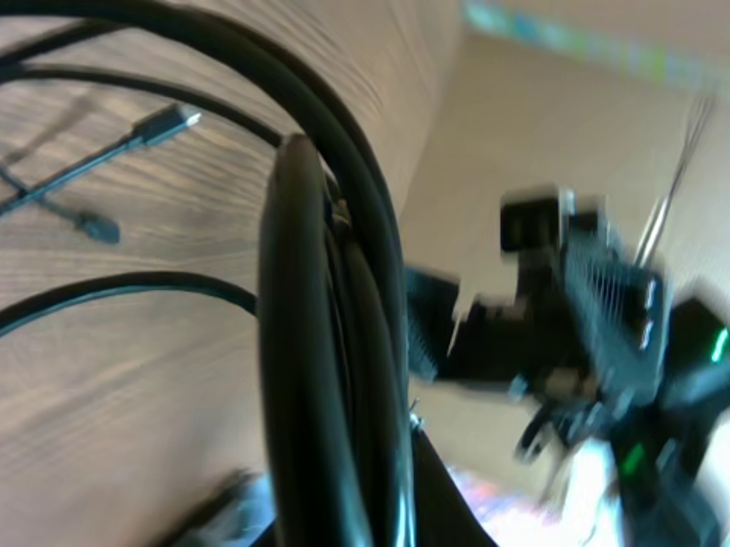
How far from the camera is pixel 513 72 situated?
893mm

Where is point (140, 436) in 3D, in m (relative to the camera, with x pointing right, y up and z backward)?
(-0.169, -0.124, -0.379)

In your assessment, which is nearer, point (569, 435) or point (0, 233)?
point (0, 233)

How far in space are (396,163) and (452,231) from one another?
0.209 meters

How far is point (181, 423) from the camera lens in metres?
0.432

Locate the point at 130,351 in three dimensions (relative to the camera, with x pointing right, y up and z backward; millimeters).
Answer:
(-155, -52, -332)

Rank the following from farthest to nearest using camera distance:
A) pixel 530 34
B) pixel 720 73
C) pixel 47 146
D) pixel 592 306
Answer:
pixel 530 34, pixel 720 73, pixel 47 146, pixel 592 306

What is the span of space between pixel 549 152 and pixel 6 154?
33.19 inches

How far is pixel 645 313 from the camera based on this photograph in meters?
0.220

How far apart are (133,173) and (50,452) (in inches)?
6.72

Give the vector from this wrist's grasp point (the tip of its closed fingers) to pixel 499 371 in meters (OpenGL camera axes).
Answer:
(0.073, -0.021, -0.179)

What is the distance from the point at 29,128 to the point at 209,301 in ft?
0.681

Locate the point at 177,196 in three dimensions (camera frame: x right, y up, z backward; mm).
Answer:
(-119, 49, -320)

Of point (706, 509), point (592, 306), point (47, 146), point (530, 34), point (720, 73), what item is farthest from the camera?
point (530, 34)

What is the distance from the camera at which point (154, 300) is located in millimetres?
336

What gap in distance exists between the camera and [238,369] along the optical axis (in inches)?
19.72

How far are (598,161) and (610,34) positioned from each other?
0.206 metres

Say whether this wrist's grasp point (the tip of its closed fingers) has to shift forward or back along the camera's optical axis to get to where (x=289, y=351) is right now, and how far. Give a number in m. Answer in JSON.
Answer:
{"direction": "back", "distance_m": 0.036}

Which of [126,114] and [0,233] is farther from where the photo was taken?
[126,114]

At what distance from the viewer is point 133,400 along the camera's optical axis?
13.94 inches

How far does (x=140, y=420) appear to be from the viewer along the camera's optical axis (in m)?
0.371

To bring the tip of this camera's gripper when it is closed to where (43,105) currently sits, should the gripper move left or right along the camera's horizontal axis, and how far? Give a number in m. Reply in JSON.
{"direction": "left", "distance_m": 0.141}

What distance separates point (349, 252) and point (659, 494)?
32.2 centimetres

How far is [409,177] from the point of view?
35.28 inches

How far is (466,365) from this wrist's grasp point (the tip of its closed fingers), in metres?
0.202

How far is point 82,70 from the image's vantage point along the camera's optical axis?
0.746 feet

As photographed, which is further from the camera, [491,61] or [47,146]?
[491,61]
